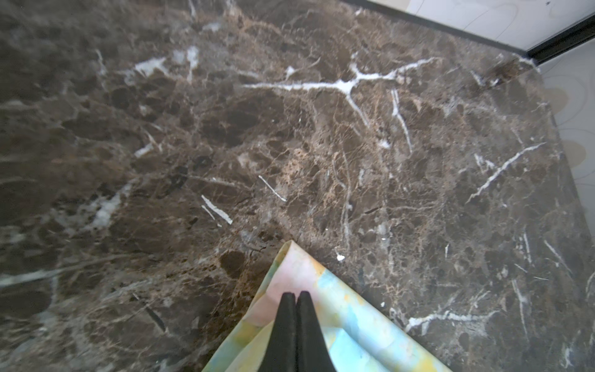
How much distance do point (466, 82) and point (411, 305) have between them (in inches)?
11.62

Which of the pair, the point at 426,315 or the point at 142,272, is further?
the point at 426,315

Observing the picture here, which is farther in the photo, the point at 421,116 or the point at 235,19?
the point at 421,116

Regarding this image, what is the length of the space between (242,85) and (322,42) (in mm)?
97

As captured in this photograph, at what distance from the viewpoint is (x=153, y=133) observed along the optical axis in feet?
0.439

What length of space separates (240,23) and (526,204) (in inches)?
17.14

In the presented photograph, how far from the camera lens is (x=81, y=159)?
0.118 m

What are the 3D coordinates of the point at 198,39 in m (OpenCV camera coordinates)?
(-0.072, -0.102, 0.155)

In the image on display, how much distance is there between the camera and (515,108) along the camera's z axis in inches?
13.54

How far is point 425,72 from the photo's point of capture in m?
0.261

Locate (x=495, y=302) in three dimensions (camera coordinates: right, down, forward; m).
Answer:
(0.233, 0.126, 0.242)

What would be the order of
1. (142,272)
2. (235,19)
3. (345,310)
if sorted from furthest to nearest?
(235,19), (345,310), (142,272)

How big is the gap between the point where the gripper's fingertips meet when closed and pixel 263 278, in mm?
57

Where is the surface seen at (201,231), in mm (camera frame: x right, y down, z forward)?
(-61, 27, 136)

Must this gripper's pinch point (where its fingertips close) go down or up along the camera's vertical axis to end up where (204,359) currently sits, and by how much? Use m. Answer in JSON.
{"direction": "down", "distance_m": 0.047}

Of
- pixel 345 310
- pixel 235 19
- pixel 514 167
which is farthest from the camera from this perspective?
pixel 514 167

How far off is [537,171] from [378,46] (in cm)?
34.0

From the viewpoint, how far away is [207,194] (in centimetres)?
14.0

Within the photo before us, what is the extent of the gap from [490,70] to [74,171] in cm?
51.1

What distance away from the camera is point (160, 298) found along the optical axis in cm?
12.2

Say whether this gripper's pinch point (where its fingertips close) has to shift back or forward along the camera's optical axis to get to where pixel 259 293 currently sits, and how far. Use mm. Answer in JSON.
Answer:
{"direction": "forward", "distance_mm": 44}

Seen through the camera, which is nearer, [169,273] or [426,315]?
[169,273]

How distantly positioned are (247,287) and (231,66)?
0.153 m

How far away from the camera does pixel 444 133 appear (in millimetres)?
256

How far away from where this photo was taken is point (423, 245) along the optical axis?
8.33 inches

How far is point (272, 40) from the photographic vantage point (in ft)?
0.592

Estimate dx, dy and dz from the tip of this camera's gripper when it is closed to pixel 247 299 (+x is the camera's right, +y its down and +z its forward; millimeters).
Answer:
(-31, 20, 46)
